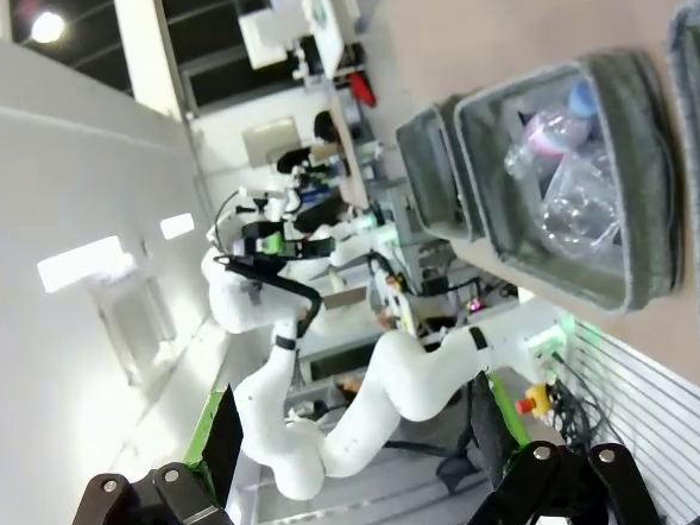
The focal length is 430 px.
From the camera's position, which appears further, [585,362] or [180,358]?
[180,358]

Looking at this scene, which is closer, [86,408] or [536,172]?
[536,172]

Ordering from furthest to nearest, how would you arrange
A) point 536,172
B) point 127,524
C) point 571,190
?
1. point 536,172
2. point 571,190
3. point 127,524

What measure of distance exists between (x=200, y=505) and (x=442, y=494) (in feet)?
13.949

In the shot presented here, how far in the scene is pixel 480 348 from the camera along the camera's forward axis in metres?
0.847

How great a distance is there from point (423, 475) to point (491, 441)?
4.329m

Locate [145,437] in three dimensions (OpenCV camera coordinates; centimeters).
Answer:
(-131.9, 112.4, 244.8)

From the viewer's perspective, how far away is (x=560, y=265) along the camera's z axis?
0.480 meters

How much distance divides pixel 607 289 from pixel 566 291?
4.6 cm

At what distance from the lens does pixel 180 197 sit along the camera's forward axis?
15.296ft

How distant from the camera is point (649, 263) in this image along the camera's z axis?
0.299 m

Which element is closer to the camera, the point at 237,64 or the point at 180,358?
the point at 180,358

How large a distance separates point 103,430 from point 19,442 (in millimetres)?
705

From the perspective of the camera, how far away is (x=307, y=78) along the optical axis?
534.3 cm

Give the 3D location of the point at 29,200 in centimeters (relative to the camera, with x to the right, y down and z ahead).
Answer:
(-180.2, -37.0, 197.4)

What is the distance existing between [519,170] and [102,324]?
8.870ft

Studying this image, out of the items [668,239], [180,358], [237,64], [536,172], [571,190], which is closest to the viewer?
[668,239]

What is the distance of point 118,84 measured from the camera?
4.655 m

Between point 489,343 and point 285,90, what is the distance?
17.268ft

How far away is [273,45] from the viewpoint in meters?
4.441

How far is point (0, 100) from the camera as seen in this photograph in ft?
5.800

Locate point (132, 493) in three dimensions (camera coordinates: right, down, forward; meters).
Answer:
(-0.053, 0.056, 0.086)

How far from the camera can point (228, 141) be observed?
5447mm
